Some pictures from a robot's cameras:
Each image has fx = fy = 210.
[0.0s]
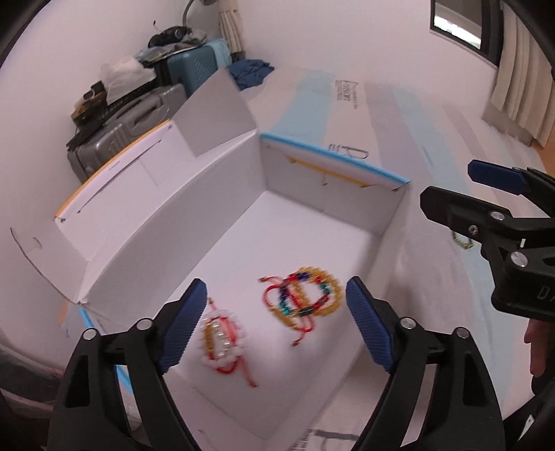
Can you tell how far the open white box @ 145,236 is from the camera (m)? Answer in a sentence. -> The camera is 0.208 m from the open white box @ 145,236.
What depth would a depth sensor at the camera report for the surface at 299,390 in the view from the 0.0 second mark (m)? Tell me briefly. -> Around 0.192 m.
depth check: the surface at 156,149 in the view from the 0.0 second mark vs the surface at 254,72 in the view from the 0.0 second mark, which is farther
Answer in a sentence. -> The surface at 254,72 in the view from the 0.0 second mark lies farther out.
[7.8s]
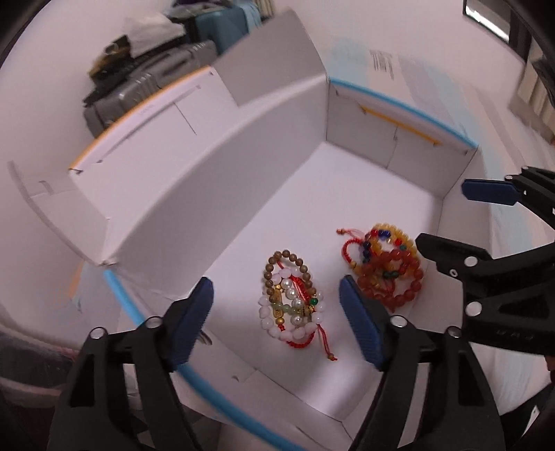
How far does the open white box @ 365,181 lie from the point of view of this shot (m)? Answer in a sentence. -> The open white box @ 365,181 sits about 0.288 m away.
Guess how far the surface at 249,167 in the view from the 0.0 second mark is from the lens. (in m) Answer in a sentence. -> It's about 0.325 m away.
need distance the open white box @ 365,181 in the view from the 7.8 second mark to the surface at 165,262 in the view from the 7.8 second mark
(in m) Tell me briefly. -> About 0.275 m apart.
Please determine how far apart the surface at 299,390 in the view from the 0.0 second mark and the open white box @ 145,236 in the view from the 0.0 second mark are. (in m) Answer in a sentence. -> I get 0.249 m.
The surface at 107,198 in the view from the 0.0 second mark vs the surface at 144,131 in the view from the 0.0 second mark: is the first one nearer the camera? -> yep
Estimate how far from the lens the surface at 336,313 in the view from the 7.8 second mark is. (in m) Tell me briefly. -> 0.202 m.
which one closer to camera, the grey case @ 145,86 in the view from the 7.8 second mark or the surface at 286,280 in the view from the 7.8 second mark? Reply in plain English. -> The surface at 286,280 in the view from the 7.8 second mark, by the look of it.
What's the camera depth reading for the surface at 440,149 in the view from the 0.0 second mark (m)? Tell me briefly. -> Estimated at 0.519 m.
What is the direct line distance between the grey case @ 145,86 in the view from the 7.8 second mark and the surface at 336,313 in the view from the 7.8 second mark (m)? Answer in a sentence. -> My estimate is 0.599 m.
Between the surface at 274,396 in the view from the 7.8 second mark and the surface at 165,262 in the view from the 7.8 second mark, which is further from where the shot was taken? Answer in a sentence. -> It would be the surface at 165,262 in the view from the 7.8 second mark.
